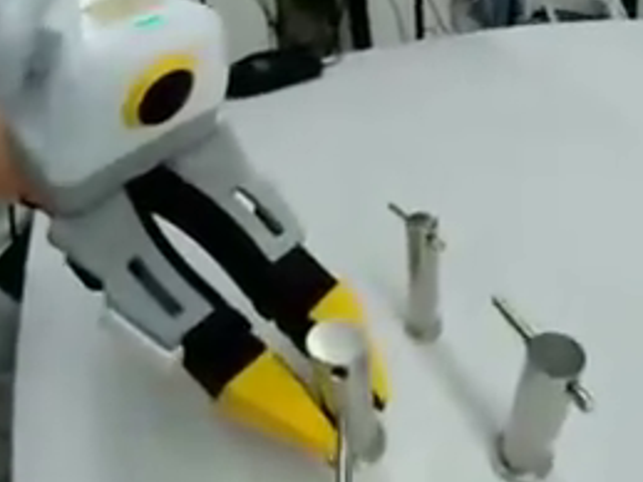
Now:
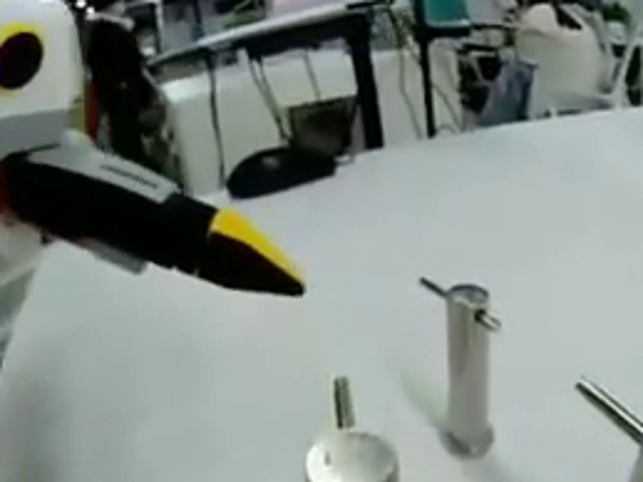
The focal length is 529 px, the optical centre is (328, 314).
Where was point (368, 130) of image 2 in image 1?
[355, 27]
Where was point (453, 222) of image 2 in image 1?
[427, 131]
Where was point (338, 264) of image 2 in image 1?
[317, 169]
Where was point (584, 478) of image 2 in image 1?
[499, 364]
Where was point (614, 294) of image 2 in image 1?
[560, 212]
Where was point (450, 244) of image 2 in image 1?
[420, 152]
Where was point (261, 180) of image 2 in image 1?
[251, 81]
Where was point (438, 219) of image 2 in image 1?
[413, 128]
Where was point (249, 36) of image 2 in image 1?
out of view
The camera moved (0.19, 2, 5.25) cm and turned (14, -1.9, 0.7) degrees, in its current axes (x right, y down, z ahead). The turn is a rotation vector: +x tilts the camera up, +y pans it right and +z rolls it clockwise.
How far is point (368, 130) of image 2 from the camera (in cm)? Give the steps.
Same point in image 1: (355, 27)
Lens distortion: too large to triangulate
Depth ≈ 87.7 cm
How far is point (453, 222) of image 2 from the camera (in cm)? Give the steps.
Same point in image 1: (427, 131)
Lens distortion: too large to triangulate
Depth ≈ 37.1 cm
